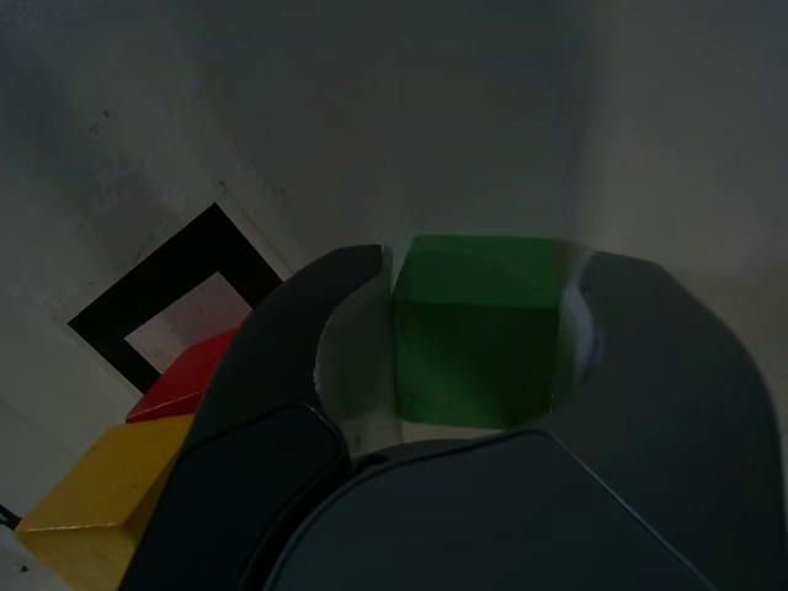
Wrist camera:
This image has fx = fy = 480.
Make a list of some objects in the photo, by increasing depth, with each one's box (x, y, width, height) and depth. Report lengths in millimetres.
- yellow block: [16, 416, 176, 175]; 116 mm
- red block: [126, 329, 109, 95]; 161 mm

